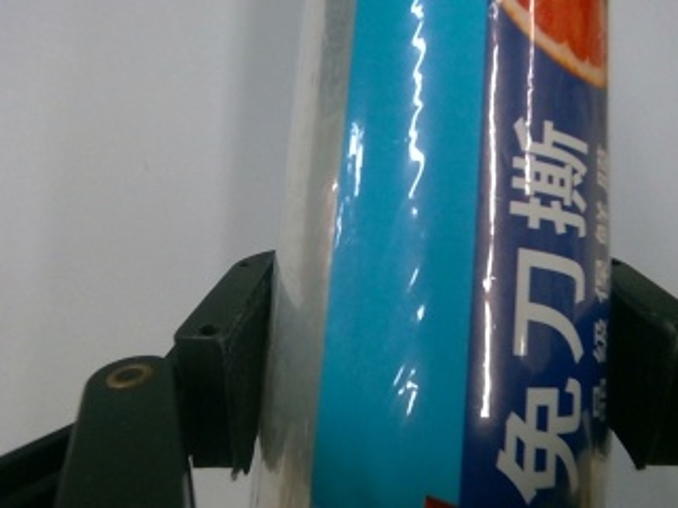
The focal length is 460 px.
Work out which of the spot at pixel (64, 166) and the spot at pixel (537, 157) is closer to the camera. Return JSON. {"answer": "spot at pixel (537, 157)"}
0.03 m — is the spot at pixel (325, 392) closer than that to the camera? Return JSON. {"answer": false}
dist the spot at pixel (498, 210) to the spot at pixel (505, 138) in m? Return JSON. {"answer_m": 0.010}
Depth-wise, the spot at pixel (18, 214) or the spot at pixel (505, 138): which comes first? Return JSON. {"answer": "spot at pixel (505, 138)"}
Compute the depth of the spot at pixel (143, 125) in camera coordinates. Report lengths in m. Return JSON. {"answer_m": 0.154}
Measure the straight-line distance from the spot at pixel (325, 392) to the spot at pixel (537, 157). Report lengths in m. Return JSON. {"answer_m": 0.044}
